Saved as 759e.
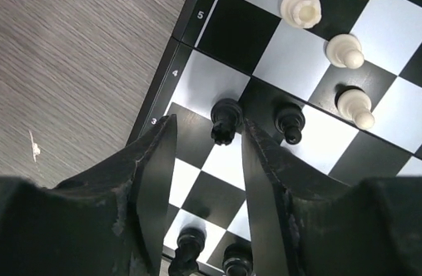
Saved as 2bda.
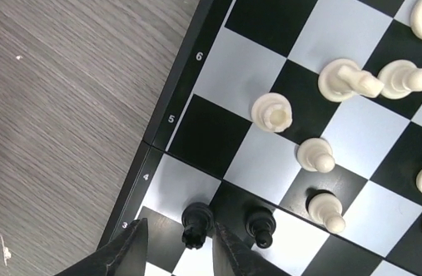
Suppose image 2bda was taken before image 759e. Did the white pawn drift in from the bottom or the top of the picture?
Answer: the bottom
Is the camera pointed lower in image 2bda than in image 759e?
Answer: no
